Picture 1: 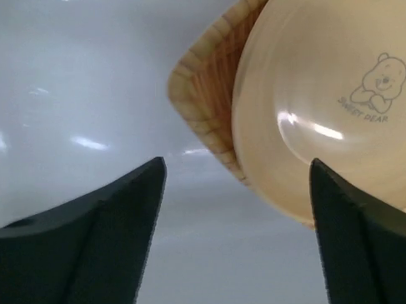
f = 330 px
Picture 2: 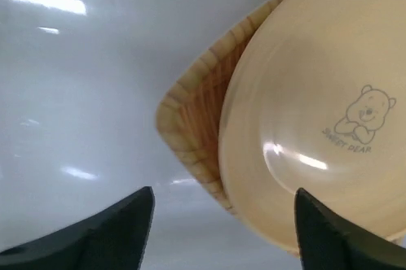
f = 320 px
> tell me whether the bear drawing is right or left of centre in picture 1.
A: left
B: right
B
